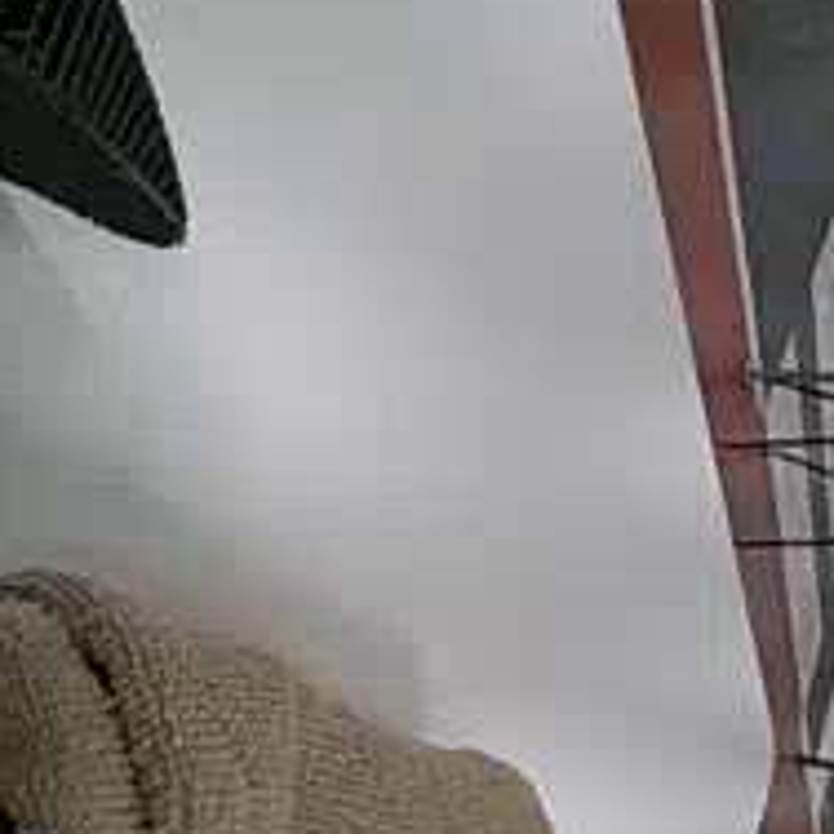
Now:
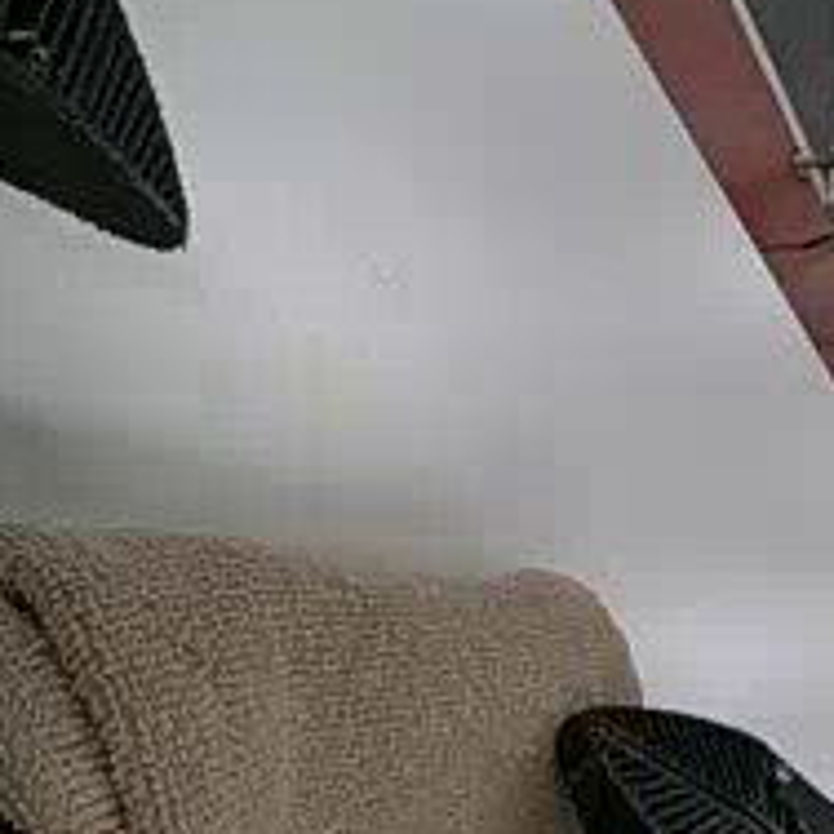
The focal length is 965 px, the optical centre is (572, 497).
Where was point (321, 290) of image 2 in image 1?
[356, 470]
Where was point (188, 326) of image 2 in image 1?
[229, 487]
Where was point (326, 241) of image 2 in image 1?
[375, 424]
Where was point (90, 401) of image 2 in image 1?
[115, 550]
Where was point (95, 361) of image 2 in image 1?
[133, 509]
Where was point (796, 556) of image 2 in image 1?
[677, 790]
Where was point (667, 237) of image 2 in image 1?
[656, 466]
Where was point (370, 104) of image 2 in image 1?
[453, 301]
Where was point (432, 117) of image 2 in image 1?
[499, 322]
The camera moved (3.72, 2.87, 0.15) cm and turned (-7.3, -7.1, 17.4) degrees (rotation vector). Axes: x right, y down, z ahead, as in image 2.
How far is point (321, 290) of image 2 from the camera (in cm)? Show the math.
In image 1: (356, 470)
Lens distortion: small
With the camera's turn undone = (356, 470) rotated by (7.3, 7.1, -17.4) degrees = (459, 397)
Shift in x = 459 - 321 = 138 px
Pixels from centre = 459 - 572 = -113 px
Depth = (focal length * move right - pixels from centre * move ahead) / shift = (965 * 3.72 - (-113) * 0.15) / 138 = (3589.8 - (-16.95)) / 138 = 3606.75 / 138 = 26.1 cm
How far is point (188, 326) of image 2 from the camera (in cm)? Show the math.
In image 1: (229, 487)
Lens distortion: small
With the camera's turn undone = (229, 487) rotated by (7.3, 7.1, -17.4) degrees = (350, 450)
Shift in x = 350 - 188 = 162 px
Pixels from centre = 350 - 572 = -222 px
Depth = (focal length * move right - pixels from centre * move ahead) / shift = (965 * 3.72 - (-222) * 0.15) / 162 = (3589.8 - (-33.3)) / 162 = 3623.1 / 162 = 22.4 cm
